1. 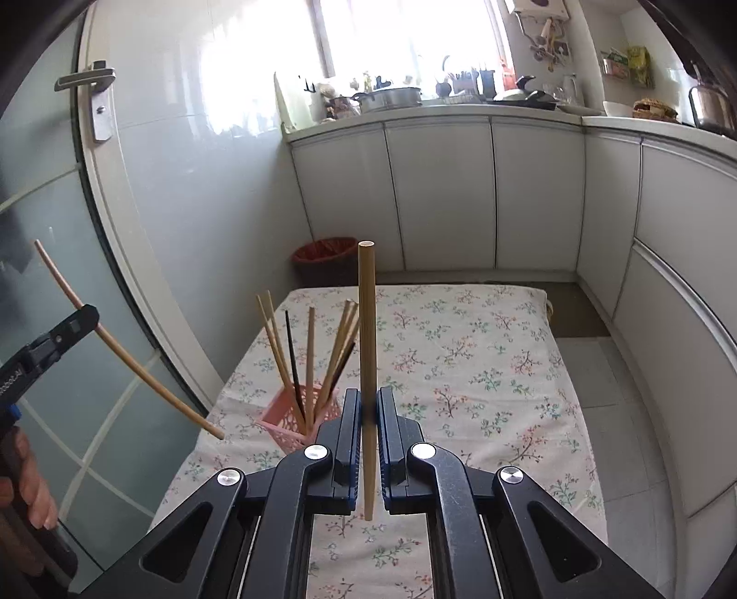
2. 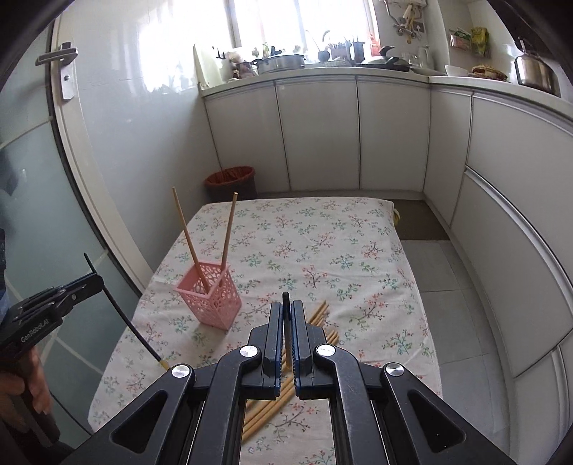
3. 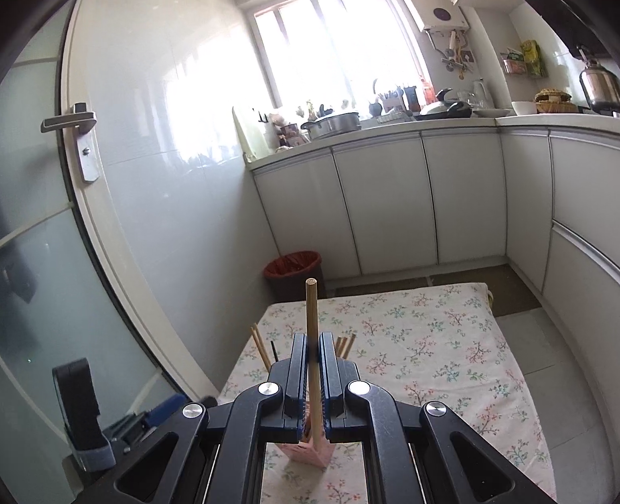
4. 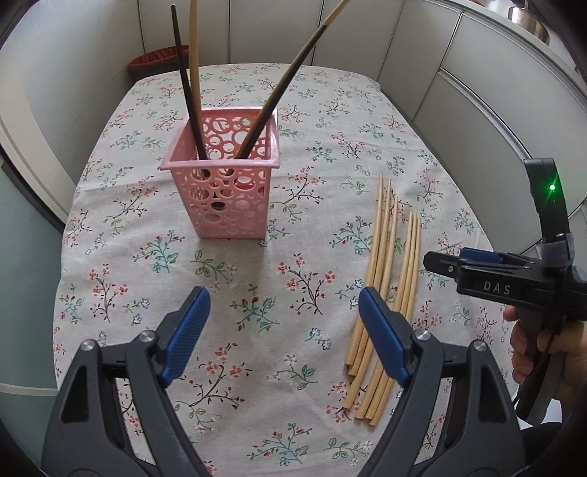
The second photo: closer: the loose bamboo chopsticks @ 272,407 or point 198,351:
The loose bamboo chopsticks @ 272,407.
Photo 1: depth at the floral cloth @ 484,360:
443 mm.
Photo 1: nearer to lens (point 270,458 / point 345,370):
Point 270,458.
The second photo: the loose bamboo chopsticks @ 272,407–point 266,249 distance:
351 mm.
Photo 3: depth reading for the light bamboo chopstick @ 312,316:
122 mm.
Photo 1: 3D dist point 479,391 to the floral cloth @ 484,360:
67 mm.
